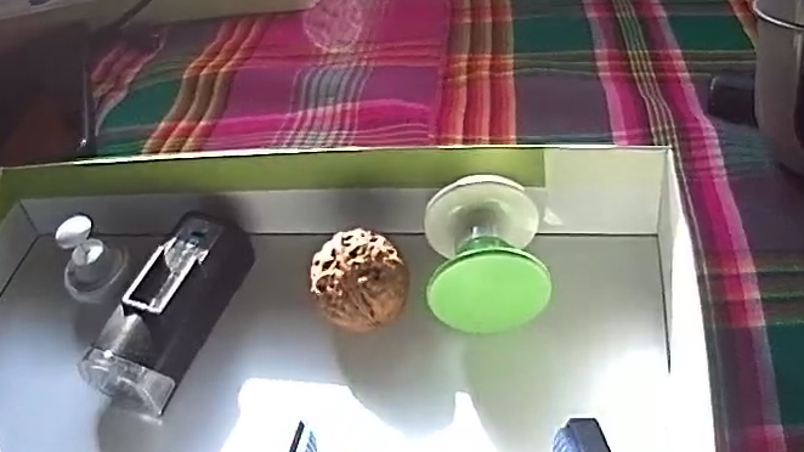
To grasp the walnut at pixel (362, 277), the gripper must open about 2.9 cm.
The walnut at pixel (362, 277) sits 20.2 cm from the camera.
